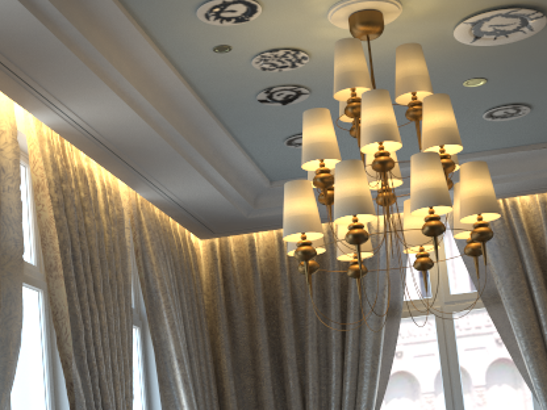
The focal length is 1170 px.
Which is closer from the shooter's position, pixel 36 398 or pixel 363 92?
pixel 363 92

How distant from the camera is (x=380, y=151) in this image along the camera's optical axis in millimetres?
7151

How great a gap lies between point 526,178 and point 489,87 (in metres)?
2.27

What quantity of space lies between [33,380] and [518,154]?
17.1 ft

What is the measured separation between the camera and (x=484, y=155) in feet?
37.5

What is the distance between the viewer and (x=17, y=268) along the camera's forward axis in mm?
8032

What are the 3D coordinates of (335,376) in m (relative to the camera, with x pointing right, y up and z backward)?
(0.66, -1.81, -12.21)

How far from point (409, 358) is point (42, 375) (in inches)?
423

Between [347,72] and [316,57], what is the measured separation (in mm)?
1226

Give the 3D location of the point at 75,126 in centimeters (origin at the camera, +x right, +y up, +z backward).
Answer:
(-146, 57, -888)

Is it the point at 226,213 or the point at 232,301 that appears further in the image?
the point at 232,301

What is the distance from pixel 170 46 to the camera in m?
8.23

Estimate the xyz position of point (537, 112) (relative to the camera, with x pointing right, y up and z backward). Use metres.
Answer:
(2.35, 0.83, -10.38)

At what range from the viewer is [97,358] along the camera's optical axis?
361 inches

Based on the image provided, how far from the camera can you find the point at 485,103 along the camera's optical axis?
1001 centimetres

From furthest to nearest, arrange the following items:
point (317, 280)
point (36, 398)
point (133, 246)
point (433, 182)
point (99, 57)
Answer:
point (317, 280) > point (133, 246) > point (36, 398) > point (99, 57) > point (433, 182)

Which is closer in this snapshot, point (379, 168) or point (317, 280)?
point (379, 168)

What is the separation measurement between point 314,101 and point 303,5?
6.24ft

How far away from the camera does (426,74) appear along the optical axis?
302 inches

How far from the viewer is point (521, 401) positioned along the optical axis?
18448mm

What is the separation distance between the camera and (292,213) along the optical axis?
23.8 feet

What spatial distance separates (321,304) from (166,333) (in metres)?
2.19

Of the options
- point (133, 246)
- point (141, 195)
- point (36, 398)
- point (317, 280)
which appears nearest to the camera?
point (36, 398)
